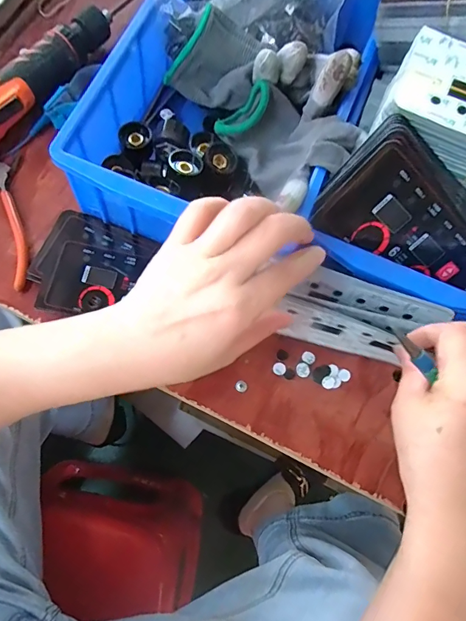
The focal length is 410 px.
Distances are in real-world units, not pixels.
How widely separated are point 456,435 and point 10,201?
0.42m

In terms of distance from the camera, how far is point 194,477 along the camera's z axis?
1.08m

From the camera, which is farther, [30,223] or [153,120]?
[153,120]

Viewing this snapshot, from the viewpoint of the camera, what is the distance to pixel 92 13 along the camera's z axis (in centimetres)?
45.5

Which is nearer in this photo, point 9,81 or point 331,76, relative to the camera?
point 331,76

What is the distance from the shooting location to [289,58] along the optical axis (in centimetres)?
37.3

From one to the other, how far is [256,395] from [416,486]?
14.7cm

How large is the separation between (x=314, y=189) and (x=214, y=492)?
91.7 centimetres

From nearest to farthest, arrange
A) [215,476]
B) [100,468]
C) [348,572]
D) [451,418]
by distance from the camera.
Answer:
[451,418]
[348,572]
[100,468]
[215,476]

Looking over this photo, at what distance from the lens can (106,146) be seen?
0.39m

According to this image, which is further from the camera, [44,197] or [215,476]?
[215,476]

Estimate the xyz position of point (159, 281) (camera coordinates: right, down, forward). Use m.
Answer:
(-0.045, -0.016, 0.247)

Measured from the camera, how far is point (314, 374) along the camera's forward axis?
1.216 ft

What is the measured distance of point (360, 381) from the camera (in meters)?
0.38

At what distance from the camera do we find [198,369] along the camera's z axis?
9.73 inches

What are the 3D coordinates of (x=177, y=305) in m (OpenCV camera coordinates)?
(-0.033, -0.001, 0.238)

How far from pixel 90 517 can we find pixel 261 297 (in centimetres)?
48.8

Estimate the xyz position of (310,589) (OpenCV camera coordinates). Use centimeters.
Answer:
(6.9, 24.7, 34.0)

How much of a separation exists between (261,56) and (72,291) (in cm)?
25.0

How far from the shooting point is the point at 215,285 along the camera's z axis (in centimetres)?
23.6

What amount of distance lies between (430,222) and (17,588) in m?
0.51

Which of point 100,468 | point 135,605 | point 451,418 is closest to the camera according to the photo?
point 451,418

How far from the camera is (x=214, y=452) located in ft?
3.60
